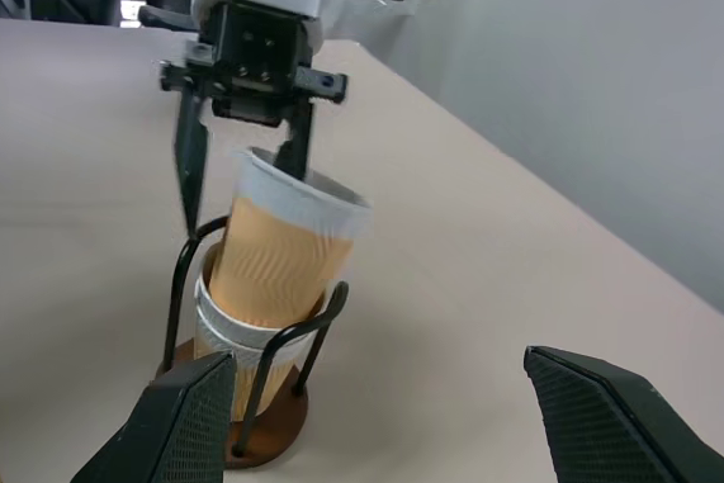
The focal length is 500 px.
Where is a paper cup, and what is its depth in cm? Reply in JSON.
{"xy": [292, 230], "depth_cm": 23.3}
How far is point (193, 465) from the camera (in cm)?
7.6
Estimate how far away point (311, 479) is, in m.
0.33
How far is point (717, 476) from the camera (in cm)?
6.2
